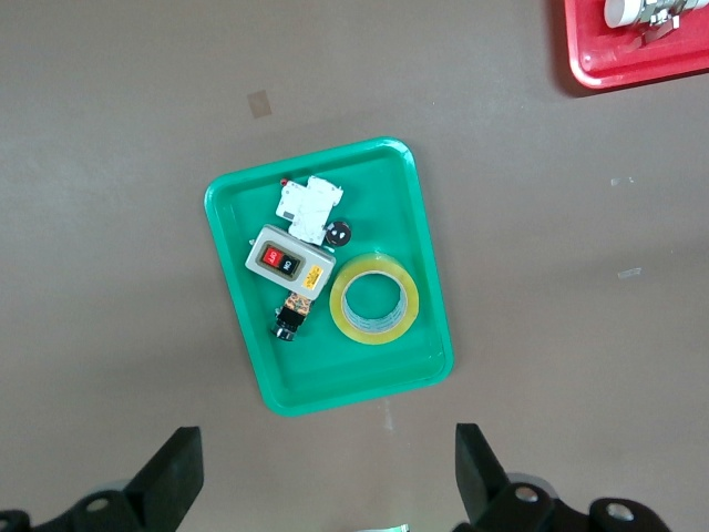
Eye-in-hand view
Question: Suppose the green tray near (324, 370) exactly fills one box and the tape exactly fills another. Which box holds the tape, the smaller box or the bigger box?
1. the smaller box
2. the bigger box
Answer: 1.

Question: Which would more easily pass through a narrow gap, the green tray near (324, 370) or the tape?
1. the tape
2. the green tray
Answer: 1.

